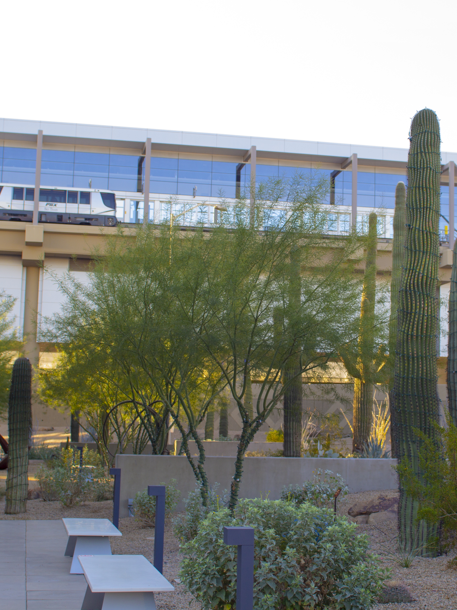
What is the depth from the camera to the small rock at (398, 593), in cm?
703.9
